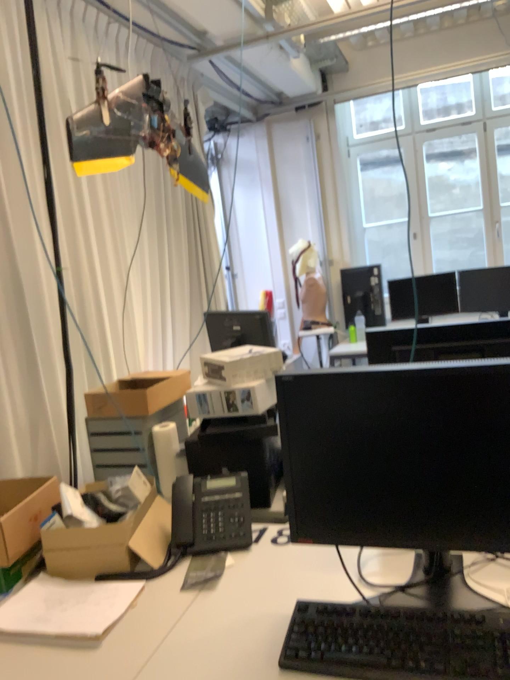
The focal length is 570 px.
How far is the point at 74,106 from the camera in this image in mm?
2434

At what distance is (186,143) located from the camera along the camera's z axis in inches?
88.2

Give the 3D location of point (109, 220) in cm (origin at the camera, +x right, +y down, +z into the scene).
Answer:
(-72, -58, 281)

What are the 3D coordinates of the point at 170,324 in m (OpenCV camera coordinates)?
(-0.55, -0.09, 3.64)

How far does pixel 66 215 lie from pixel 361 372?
204cm

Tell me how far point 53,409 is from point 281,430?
4.70 ft

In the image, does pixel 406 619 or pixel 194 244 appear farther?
pixel 194 244

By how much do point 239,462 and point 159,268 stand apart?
6.13 feet

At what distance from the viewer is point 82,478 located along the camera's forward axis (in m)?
2.16

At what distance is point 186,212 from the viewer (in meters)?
3.82

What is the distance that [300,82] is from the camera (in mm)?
4660

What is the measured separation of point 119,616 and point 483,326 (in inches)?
50.9

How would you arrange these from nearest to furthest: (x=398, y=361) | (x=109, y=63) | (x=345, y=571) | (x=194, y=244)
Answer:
1. (x=345, y=571)
2. (x=398, y=361)
3. (x=109, y=63)
4. (x=194, y=244)

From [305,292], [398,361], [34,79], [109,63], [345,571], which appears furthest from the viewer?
[305,292]

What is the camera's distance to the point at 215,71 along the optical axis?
13.6ft

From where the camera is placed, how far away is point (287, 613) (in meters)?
1.21

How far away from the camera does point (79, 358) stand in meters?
2.63

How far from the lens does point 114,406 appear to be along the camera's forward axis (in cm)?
208

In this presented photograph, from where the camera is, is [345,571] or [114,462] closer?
[345,571]

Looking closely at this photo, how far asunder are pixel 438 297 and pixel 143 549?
3930mm

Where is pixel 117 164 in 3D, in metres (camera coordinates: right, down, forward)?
(-0.44, -0.55, 1.81)

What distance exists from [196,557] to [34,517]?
1.54 ft

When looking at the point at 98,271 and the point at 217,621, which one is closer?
the point at 217,621
